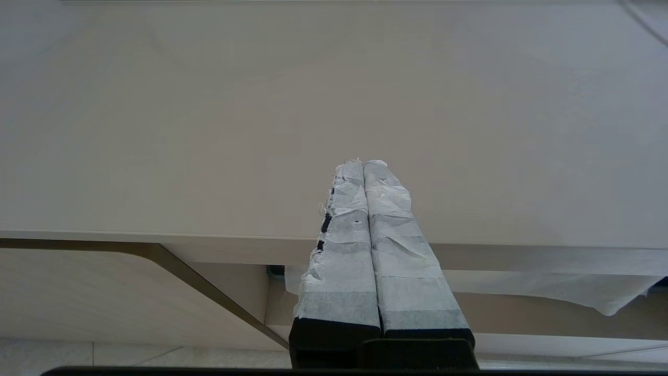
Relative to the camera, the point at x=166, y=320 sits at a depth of 15.0 in.
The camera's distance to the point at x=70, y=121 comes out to 12.1 in.
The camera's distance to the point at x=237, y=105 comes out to 12.3 in.
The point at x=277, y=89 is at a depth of 12.7 in.
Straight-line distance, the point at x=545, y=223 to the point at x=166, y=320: 15.3 in.
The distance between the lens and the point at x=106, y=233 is 9.5 in.
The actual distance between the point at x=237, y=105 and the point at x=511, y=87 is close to 10.0 in.
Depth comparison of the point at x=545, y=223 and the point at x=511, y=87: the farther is the point at x=511, y=87.
